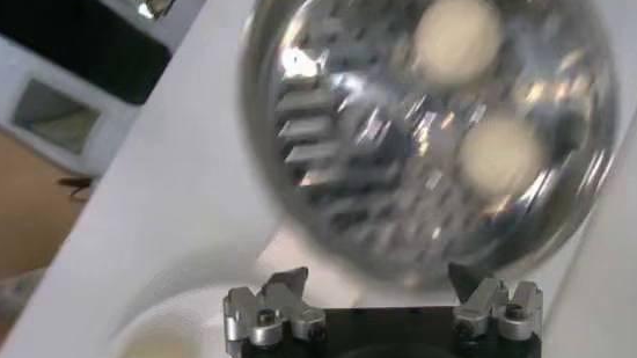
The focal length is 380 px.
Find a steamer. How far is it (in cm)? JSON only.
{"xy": [344, 146], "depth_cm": 34.2}
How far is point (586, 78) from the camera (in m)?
0.319
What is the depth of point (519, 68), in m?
0.361
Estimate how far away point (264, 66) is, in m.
0.325
